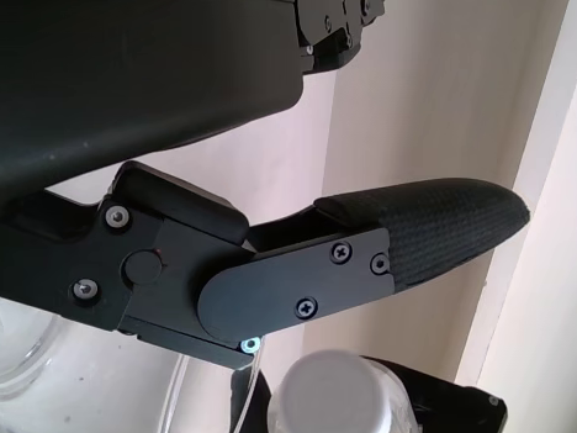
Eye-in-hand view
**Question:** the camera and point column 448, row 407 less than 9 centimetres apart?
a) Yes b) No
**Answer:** b)

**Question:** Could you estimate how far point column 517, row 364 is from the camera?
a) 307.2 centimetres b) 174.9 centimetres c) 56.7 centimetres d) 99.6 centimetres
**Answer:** c)

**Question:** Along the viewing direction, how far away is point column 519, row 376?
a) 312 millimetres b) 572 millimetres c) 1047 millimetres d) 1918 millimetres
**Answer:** b)

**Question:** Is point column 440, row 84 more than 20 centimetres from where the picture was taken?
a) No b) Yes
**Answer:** b)

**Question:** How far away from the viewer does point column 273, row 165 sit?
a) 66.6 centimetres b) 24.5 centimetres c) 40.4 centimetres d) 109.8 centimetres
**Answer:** c)

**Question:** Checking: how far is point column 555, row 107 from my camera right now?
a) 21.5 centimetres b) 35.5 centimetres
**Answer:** b)

